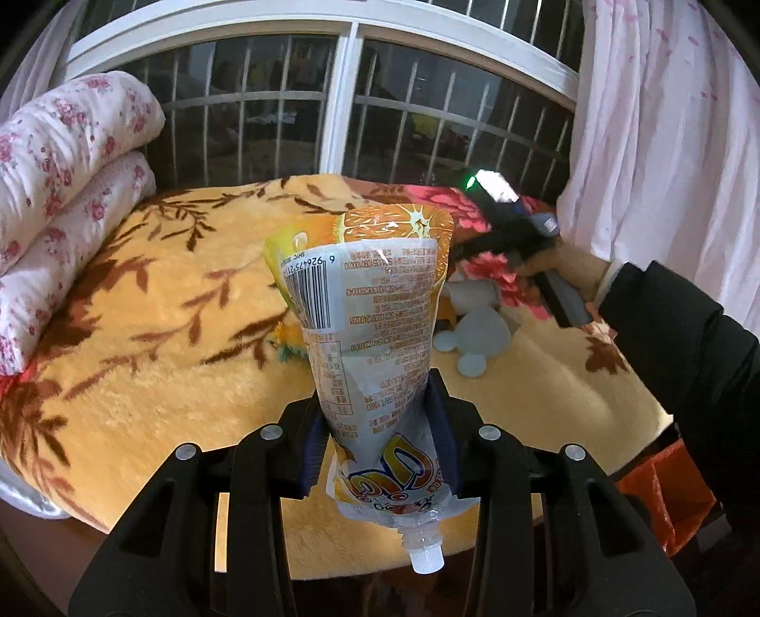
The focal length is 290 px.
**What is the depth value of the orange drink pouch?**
3.3 inches

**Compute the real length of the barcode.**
0.7 inches

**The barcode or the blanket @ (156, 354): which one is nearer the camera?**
the barcode

